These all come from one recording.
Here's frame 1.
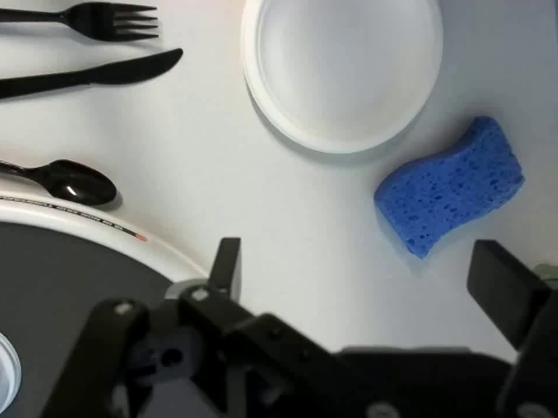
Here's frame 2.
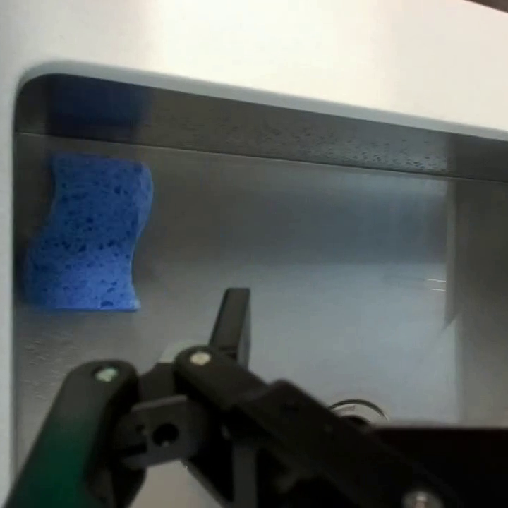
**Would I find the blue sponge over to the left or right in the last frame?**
left

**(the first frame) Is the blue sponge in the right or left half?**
right

